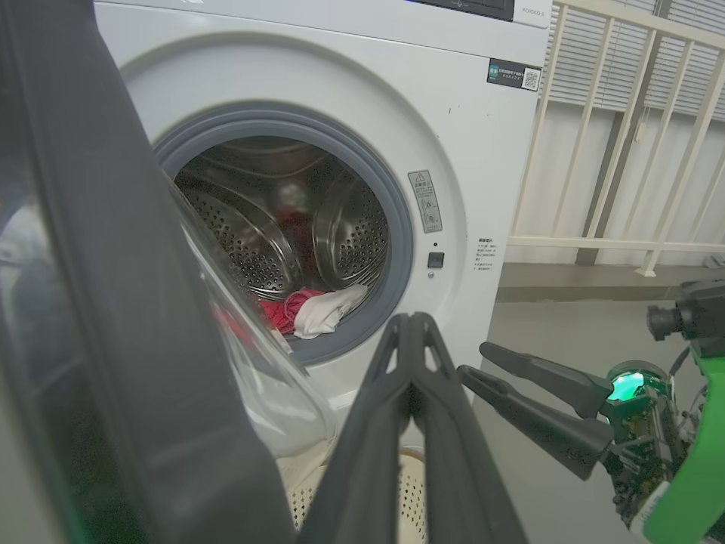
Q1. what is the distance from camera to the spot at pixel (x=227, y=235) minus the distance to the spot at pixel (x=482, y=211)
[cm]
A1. roughly 35.0 cm

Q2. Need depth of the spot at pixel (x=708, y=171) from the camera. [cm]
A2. roughly 133.2 cm

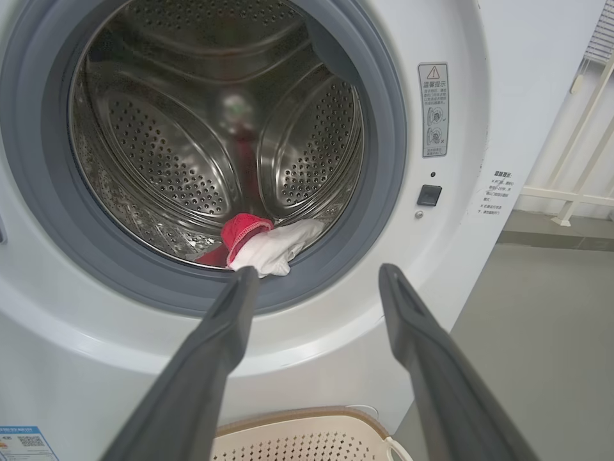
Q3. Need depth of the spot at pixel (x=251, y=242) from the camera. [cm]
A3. roughly 38.6 cm

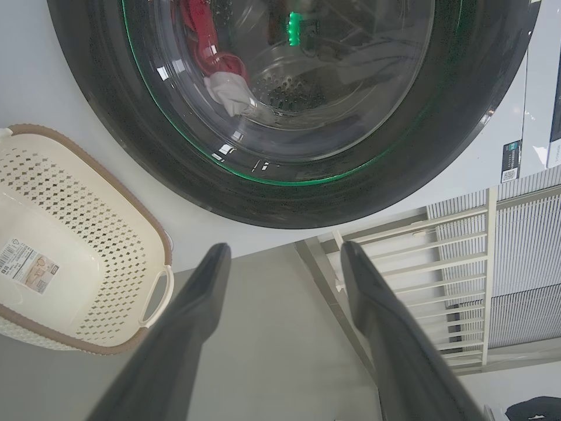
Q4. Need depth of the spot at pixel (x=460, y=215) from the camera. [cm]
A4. roughly 142.5 cm

